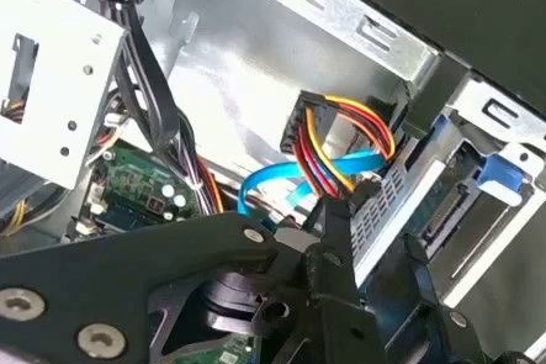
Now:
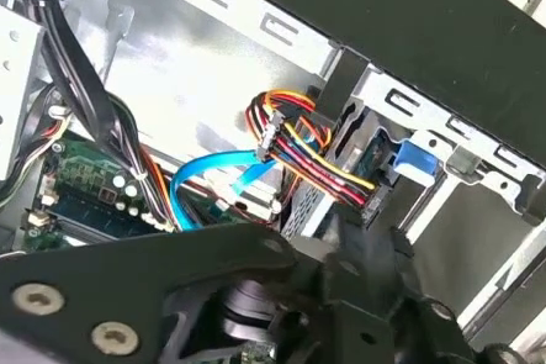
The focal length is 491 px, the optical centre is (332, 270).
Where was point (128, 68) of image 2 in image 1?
[184, 76]
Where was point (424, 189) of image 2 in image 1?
[507, 207]
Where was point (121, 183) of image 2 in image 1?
[170, 192]
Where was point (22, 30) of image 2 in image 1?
[106, 33]
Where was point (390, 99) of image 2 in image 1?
[487, 109]
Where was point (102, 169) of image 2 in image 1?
[151, 178]
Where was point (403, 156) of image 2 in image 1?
[489, 170]
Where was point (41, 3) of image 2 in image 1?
[117, 6]
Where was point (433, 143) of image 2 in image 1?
[524, 157]
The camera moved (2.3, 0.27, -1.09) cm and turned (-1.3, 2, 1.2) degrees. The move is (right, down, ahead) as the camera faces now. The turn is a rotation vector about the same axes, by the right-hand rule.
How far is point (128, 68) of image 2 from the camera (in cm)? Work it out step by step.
Match in image 1: (184, 76)
Lens distortion: small
Corrected for the turn = (184, 76) rotated by (1.3, -2, -1.2) degrees = (159, 64)
Disparity in x = 159 - 128 = 31 px
Pixels from centre = 159 - 332 = -173 px
Depth = (focal length × move right - pixels from centre × move ahead) / disparity = (491 × 2.3 - (-173) × (-1.09)) / 31 = (1129.3 - 188.57) / 31 = 940.73 / 31 = 30.3 cm
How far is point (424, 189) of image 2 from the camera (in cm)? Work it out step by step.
Match in image 1: (507, 207)
Lens distortion: small
Corrected for the turn = (507, 207) rotated by (1.3, -2, -1.2) degrees = (487, 193)
Disparity in x = 487 - 424 = 63 px
Pixels from centre = 487 - 332 = 155 px
Depth = (focal length × move right - pixels from centre × move ahead) / disparity = (491 × 2.3 - 155 × (-1.09)) / 63 = (1129.3 - (-168.95)) / 63 = 1298.25 / 63 = 20.6 cm
